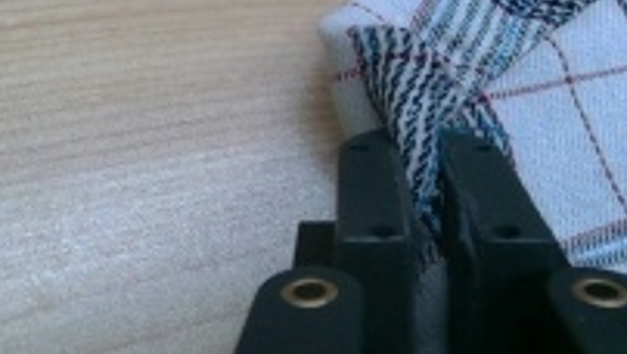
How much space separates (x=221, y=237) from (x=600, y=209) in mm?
60

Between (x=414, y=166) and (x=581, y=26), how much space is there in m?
0.053

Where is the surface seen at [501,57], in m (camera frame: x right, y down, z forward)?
(0.033, -0.021, 0.115)

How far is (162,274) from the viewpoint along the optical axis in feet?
0.352

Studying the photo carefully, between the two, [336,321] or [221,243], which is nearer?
[336,321]

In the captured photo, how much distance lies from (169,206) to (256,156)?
0.017 m

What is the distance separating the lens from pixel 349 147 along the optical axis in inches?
3.82

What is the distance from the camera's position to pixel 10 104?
117mm

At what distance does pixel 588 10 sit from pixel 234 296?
84mm

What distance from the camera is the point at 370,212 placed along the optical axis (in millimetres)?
80

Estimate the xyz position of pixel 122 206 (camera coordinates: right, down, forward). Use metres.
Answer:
(-0.031, 0.005, 0.111)

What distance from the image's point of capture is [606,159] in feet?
0.348

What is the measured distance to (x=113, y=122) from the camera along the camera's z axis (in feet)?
0.386

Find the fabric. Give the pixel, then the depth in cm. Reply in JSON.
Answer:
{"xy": [420, 113], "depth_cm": 9.9}

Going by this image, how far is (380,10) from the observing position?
11.5 cm

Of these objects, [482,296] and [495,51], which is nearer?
[482,296]

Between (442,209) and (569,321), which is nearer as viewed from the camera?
(569,321)

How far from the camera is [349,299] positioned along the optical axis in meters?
0.069
